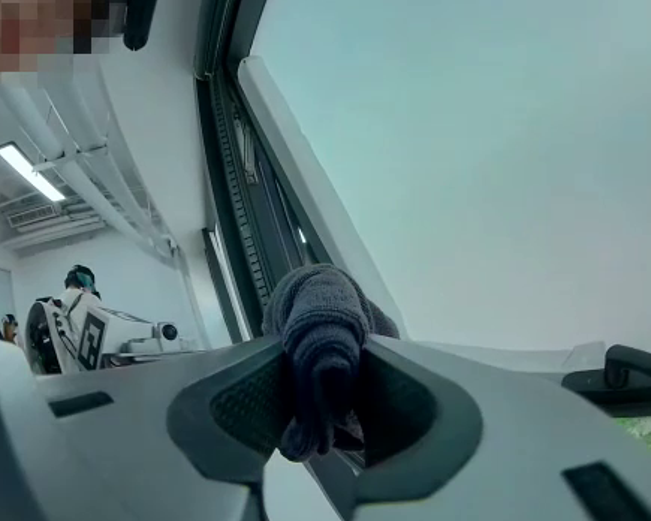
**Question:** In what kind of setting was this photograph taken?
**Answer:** It was taken in an indoor space with white walls and exposed pipes along the ceiling.

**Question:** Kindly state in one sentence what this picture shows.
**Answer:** The picture shows a gripper holding a dark grey cloth beside a dark frame and a large pale surface in a white room.

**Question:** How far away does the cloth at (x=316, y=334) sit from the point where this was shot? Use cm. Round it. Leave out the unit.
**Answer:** 9

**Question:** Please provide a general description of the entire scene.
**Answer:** A gripper with two dark, textured fingertips holds a rolled or folded dark grey cloth in front of a large, pale, smooth surface and a dark frame. To the left, there is a white room with pipes and a lit lamp on the ceiling, where a person with dark hair or headgear is partly visible near white equipment bearing a black-and-white marker. The upper left corner of the image is pixelated.

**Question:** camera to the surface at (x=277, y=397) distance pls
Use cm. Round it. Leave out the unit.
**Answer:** 9

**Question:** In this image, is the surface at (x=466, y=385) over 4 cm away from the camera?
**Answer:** Yes

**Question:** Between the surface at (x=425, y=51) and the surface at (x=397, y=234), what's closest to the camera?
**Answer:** surface at (x=425, y=51)

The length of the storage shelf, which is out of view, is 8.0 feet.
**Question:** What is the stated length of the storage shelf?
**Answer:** The stated length of the storage shelf is 8.0 feet.

